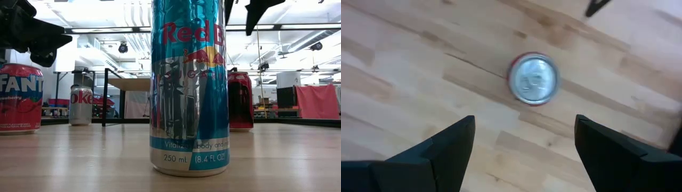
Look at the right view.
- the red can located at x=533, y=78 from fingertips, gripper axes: 0.015 meters right, 0.006 meters up, 0.089 meters forward
